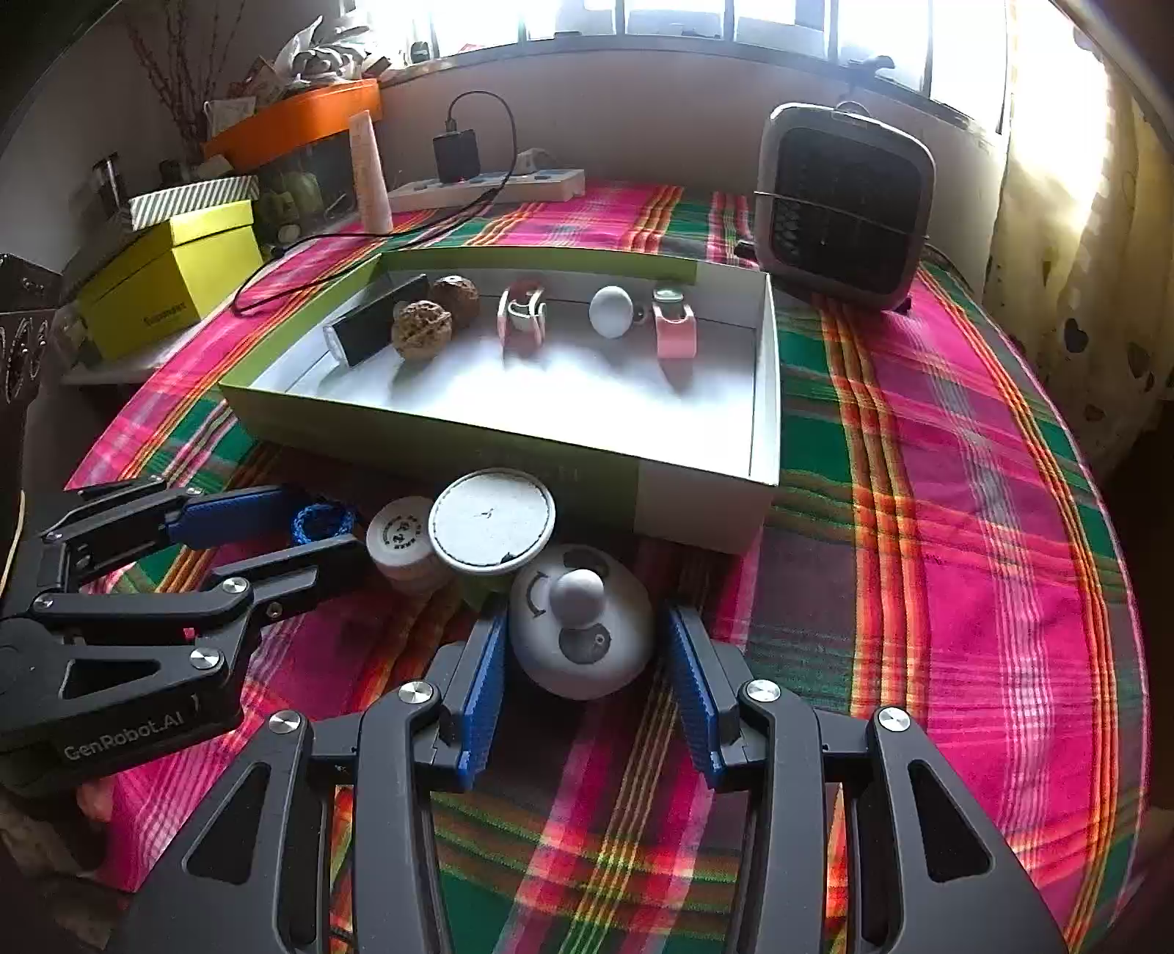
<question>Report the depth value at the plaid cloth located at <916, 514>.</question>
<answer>~14.5 cm</answer>
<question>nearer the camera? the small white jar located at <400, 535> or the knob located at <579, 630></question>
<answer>The knob</answer>
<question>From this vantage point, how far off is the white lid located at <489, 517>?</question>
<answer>~11.7 cm</answer>
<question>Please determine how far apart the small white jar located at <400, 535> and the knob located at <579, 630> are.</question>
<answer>~6.2 cm</answer>
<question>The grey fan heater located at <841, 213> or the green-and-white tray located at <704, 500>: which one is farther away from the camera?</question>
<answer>The grey fan heater</answer>
